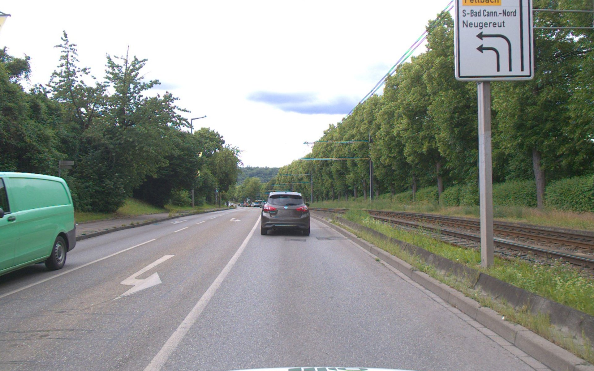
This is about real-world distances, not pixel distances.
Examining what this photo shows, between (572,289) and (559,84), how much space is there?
22560mm

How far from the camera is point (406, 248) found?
11605 mm

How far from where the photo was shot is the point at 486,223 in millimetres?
23229

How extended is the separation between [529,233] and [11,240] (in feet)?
56.1

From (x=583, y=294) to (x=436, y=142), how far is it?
121 feet

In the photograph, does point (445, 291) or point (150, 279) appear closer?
point (445, 291)

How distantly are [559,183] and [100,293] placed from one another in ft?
78.2

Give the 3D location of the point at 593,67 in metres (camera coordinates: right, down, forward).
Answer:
(10.95, -4.11, 18.76)

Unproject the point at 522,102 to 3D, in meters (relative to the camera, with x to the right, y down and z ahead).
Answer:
(12.45, -4.33, 28.22)

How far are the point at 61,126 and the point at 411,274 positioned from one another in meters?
24.2

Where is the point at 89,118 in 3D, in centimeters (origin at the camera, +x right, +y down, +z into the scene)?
(-1346, -389, 3166)

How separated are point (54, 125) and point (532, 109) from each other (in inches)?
978

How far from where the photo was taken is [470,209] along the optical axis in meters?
29.4

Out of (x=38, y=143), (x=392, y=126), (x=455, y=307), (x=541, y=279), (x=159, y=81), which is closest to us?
(x=541, y=279)

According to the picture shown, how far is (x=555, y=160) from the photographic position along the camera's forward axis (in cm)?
2568

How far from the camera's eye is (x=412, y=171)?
4843cm

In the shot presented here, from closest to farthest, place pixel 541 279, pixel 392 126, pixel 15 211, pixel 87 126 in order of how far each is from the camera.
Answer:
pixel 541 279, pixel 15 211, pixel 87 126, pixel 392 126

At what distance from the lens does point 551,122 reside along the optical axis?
2523 centimetres

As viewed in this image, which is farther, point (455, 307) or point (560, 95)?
point (560, 95)

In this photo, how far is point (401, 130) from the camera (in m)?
43.8

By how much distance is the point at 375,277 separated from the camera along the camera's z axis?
8.92 metres

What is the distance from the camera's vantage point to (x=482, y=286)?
707 cm
